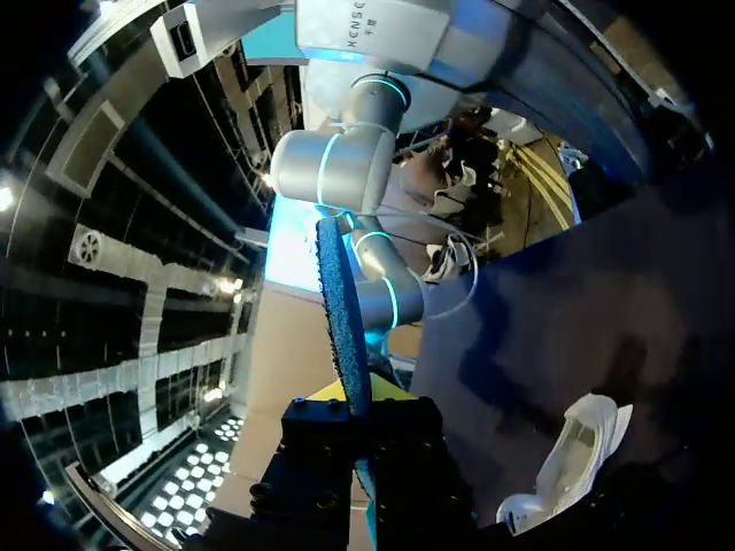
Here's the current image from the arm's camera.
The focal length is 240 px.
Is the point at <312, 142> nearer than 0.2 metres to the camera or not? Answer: no
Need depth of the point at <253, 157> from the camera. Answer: 6.3 metres
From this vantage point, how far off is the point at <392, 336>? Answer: 2.3 metres
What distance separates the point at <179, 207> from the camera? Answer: 4.4 metres
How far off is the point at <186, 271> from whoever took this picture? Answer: 5.1 metres
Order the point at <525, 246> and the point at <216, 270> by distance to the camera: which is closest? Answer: the point at <525, 246>
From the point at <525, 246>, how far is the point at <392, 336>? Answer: 1.5 metres
